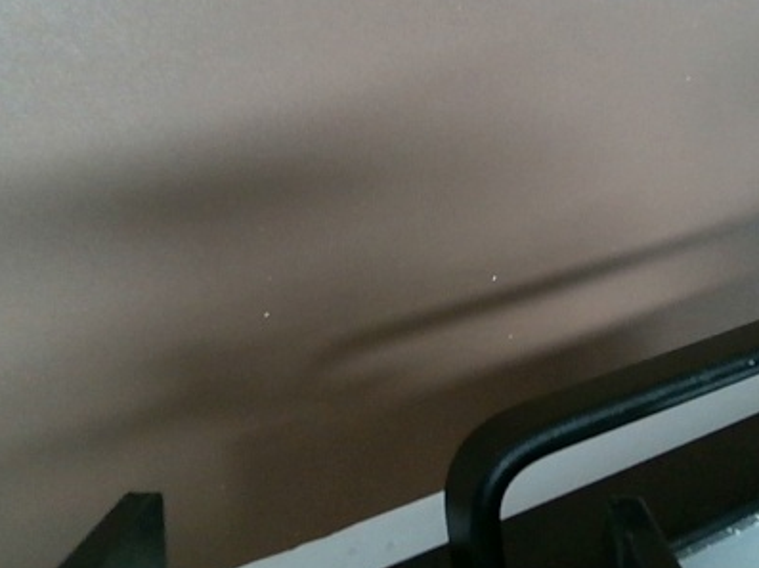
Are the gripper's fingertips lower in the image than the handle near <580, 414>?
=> yes
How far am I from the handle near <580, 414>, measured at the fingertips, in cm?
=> 4.9
